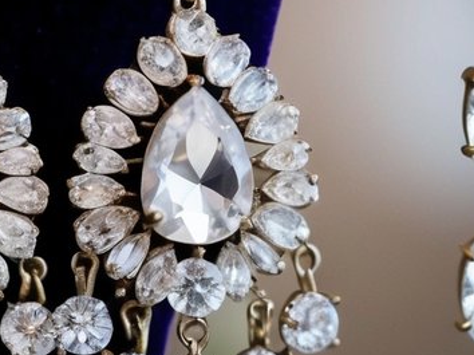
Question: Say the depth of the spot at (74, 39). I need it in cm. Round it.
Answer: 20 cm

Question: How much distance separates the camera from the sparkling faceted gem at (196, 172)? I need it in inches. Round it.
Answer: 7 in

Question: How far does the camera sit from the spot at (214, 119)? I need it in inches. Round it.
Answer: 7 in

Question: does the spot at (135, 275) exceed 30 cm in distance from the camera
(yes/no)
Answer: No

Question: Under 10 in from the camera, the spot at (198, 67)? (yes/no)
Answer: Yes

